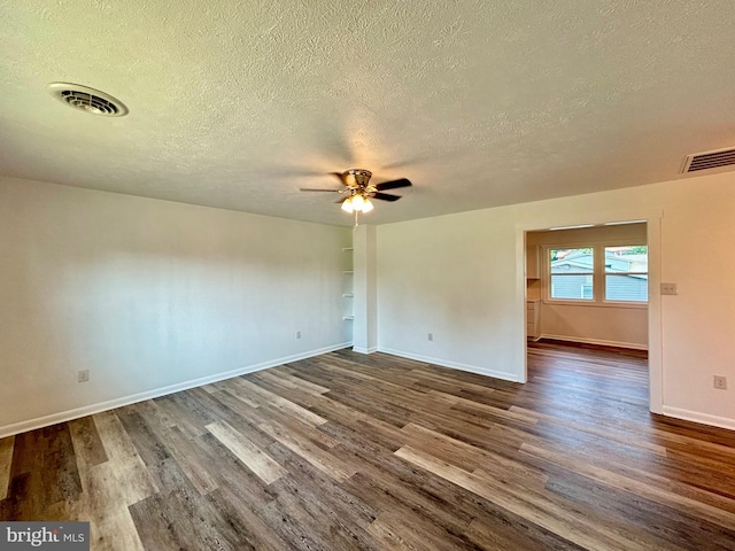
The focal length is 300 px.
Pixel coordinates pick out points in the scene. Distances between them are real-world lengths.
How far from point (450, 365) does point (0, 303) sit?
520 cm

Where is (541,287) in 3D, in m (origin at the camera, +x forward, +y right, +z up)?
(6.97, 4.00, -0.28)

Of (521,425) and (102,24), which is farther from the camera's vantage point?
(521,425)

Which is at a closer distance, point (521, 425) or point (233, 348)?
point (521, 425)

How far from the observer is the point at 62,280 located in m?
3.10

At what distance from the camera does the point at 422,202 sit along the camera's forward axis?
12.7ft

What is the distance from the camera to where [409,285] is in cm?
524

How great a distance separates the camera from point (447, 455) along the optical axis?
2453mm

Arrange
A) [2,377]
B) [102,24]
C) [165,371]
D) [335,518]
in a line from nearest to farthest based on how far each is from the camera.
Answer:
[102,24], [335,518], [2,377], [165,371]

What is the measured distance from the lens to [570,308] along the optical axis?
653 cm

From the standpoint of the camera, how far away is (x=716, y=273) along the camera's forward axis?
2.82 metres

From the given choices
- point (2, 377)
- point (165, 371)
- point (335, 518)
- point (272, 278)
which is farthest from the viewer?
point (272, 278)

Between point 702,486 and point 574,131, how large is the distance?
252 centimetres

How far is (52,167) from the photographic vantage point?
2.55 meters

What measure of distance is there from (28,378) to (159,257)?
63.7 inches

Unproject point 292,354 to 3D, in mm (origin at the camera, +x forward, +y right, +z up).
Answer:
(5121, -1271, -1329)

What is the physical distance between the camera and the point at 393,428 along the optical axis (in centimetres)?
289

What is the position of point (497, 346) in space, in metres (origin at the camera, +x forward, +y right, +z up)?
(4.24, 1.82, -0.99)

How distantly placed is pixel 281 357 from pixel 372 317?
1736 mm

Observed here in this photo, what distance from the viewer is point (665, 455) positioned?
239 cm

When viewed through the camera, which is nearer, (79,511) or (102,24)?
(102,24)

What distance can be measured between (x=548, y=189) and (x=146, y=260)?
4.70m

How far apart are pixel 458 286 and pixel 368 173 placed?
8.84 ft
